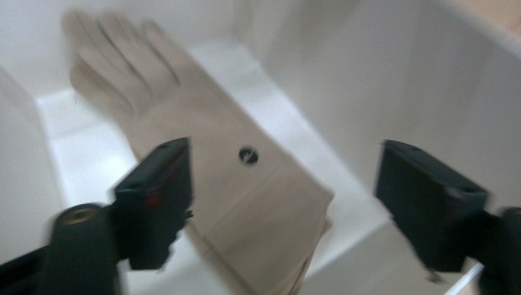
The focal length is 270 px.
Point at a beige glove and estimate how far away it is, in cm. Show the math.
Pixel: (203, 153)
Opposite edges: (61, 23), (307, 262)
Apparent size = sqrt((307 - 61)**2 + (262 - 23)**2) = 343 px
Physical size ~ 24.6 cm
Distance from the camera = focal length * physical size / apparent size = 270 * 24.6 / 343 = 19.4 cm
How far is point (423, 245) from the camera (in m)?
0.073
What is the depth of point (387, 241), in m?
0.199
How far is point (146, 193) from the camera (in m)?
0.066
